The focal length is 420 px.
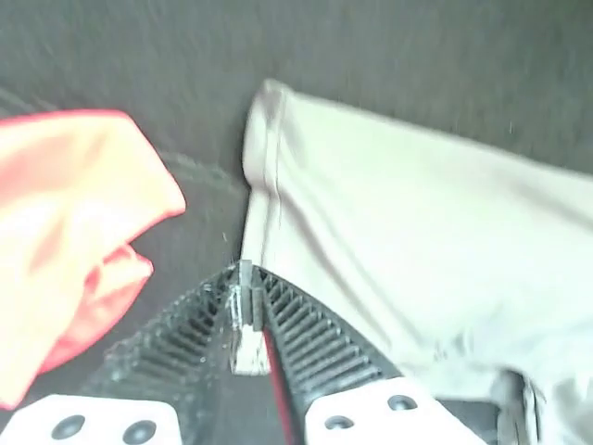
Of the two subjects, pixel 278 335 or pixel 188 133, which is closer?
pixel 278 335

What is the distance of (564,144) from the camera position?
0.239 metres

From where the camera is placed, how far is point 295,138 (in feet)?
0.784

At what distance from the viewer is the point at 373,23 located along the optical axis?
0.233m

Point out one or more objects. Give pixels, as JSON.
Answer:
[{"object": "red shirt", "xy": [64, 213]}]

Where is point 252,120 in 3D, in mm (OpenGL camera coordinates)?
(-25, 58, -239)

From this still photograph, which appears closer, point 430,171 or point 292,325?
point 292,325

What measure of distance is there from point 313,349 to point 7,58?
9.94 inches

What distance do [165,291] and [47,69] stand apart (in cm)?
14.4

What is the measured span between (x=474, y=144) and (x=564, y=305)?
0.355 feet

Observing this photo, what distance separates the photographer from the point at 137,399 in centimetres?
7.8

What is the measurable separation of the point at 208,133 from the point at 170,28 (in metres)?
0.061

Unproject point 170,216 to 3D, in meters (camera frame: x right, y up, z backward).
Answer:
(-0.075, 0.003, -0.248)

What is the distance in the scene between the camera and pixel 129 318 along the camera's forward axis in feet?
0.828

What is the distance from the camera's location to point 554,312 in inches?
9.68

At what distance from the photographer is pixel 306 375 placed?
8.6cm

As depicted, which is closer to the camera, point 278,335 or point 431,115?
point 278,335

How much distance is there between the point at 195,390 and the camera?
8.3 centimetres
